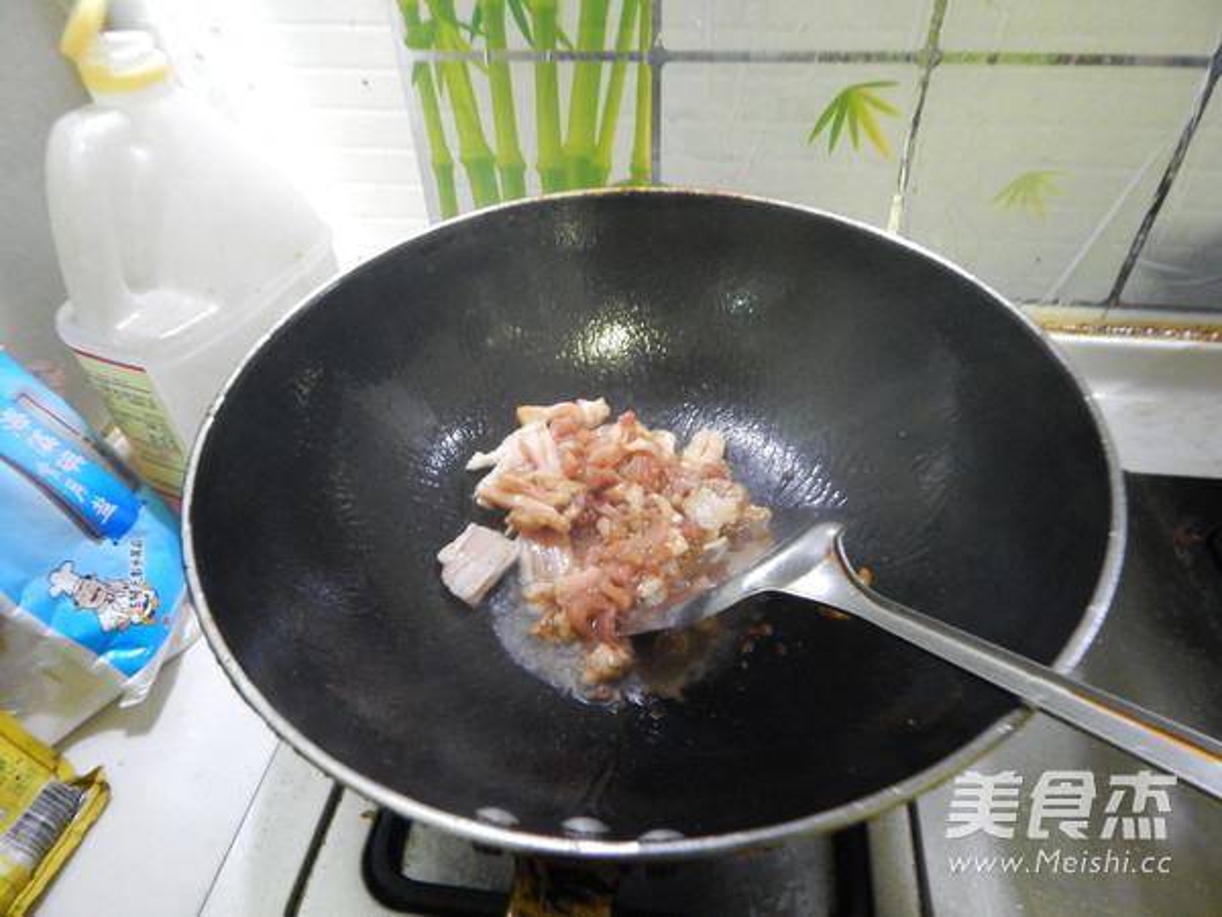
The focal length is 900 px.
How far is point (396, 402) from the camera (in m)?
0.35
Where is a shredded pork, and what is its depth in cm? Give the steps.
Pixel: (599, 522)
Opposite edges: (445, 567), (742, 486)
Size in the image = sqrt((742 - 445)**2 + (567 - 486)**2) = 308 px
Actual size ~ 11.7 cm
Distance from the camera = focal length * actual size / size in the image = 900 * 11.7 / 308 = 34.2 cm
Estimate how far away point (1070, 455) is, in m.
0.27
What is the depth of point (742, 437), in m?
0.37
